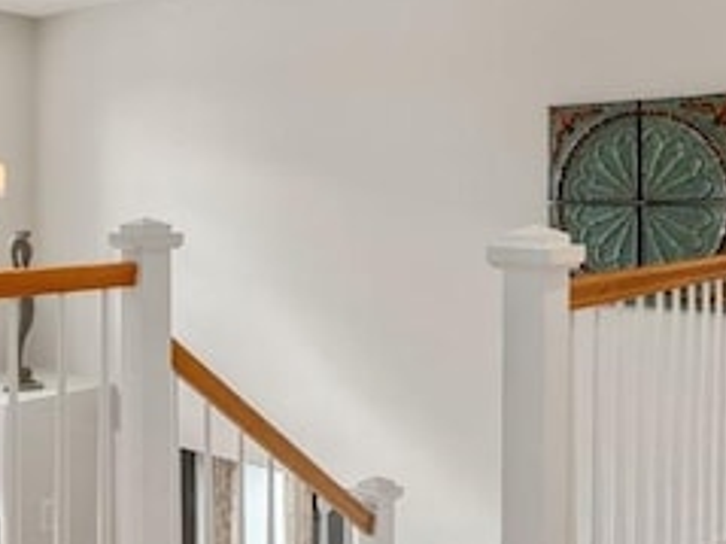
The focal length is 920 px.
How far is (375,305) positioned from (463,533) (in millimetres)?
1159

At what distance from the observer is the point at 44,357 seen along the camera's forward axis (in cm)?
653

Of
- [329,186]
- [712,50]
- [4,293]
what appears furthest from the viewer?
[329,186]

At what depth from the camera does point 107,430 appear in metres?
2.21

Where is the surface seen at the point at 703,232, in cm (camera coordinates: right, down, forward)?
(132, -16, 345)

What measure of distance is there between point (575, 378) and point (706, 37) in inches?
85.0

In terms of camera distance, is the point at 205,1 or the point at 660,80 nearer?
the point at 660,80

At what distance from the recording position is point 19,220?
6557 mm

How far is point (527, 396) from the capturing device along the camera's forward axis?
1623mm

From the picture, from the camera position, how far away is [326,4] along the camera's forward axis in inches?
188

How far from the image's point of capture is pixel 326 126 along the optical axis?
4819 millimetres

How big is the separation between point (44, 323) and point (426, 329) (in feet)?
10.7

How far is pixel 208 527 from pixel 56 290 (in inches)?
38.4

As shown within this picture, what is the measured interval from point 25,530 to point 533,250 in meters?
4.84

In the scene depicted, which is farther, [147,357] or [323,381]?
[323,381]

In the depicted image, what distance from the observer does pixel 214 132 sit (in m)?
5.40

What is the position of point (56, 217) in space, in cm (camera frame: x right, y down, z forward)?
(-207, -40, 645)

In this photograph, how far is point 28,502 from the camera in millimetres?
5639

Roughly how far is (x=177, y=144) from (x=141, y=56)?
66 cm

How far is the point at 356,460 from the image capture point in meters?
4.73

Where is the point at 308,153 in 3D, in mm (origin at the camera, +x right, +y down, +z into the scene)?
(-279, -649, 4918)

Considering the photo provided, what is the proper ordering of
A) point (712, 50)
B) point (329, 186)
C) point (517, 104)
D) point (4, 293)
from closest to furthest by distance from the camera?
1. point (4, 293)
2. point (712, 50)
3. point (517, 104)
4. point (329, 186)

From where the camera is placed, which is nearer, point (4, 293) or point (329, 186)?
point (4, 293)
